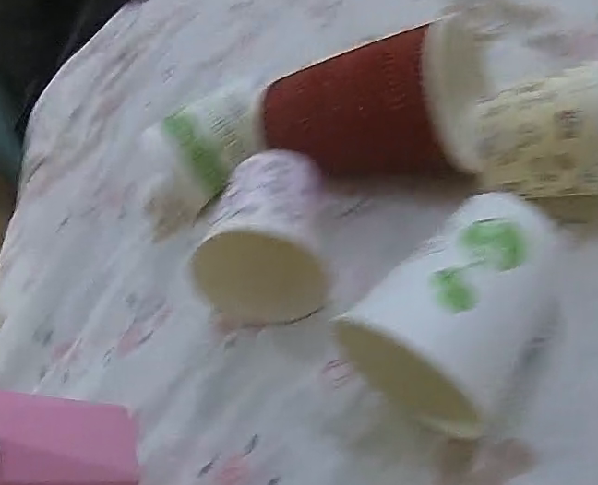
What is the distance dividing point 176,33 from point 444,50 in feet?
1.37

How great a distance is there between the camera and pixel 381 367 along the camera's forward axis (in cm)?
21.8

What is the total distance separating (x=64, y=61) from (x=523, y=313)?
76.5cm

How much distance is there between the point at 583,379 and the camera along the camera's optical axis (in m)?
0.20

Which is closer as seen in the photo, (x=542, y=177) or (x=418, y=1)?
(x=542, y=177)

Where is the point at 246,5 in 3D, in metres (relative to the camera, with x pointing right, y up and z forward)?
(-0.059, 0.255, 0.568)

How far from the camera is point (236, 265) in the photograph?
0.28 m

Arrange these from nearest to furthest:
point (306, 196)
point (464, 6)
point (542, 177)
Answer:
point (542, 177), point (306, 196), point (464, 6)

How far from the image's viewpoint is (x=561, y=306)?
229mm

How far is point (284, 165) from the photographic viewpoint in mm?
302

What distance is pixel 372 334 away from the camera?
0.19 metres

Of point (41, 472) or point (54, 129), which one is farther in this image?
point (54, 129)

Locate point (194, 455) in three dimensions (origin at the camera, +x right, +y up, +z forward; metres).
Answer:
(-0.056, -0.108, 0.276)

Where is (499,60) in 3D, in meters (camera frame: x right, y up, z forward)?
(0.123, 0.122, 0.337)

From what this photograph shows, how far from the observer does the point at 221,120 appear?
36.4cm

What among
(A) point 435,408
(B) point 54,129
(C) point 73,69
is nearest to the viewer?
(A) point 435,408

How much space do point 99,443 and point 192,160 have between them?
206 mm

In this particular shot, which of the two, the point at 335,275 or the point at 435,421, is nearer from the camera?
the point at 435,421

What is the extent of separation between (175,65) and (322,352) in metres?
0.38

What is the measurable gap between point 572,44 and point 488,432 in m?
0.24

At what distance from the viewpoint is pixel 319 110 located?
299 mm

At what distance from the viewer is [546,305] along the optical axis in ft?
0.67

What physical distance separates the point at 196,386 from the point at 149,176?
214 mm
